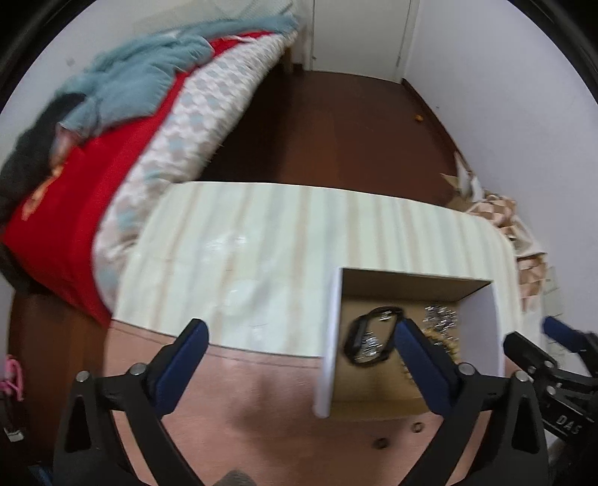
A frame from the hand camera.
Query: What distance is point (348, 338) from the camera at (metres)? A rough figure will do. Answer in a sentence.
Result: Seen from the camera, point (348, 338) lies at a depth of 0.21 m.
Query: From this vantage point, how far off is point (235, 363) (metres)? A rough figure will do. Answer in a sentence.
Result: The estimated depth of point (235, 363) from the camera is 0.21 m.
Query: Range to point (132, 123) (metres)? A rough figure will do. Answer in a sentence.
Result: The depth of point (132, 123) is 0.35 m.
